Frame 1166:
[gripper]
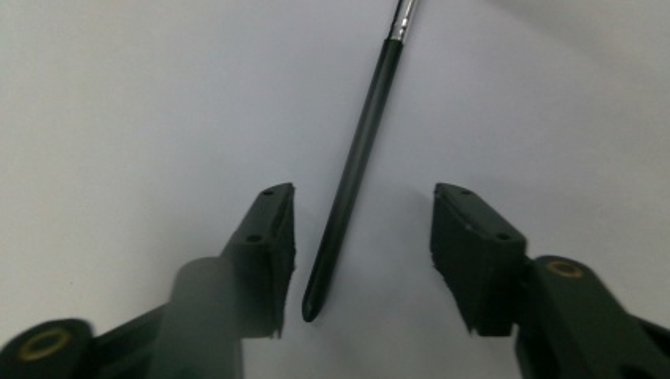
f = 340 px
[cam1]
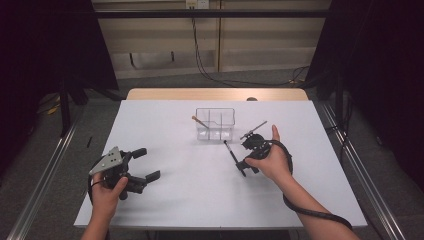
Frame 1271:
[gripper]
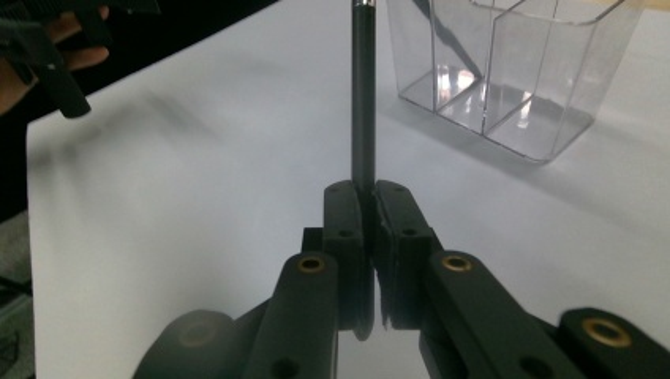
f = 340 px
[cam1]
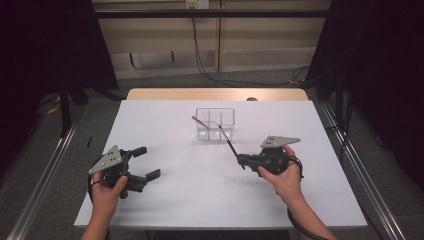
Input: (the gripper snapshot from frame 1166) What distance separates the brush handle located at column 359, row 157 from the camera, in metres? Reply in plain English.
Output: Estimated at 0.119m.
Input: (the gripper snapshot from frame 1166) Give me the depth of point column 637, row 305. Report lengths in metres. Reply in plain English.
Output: Around 0.106m.
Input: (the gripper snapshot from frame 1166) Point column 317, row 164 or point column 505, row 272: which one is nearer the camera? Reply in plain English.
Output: Going with point column 505, row 272.
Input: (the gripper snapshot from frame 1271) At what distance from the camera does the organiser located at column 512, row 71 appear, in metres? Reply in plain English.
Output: It's about 0.179m away.
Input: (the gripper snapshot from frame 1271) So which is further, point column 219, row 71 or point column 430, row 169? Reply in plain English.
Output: My answer is point column 219, row 71.
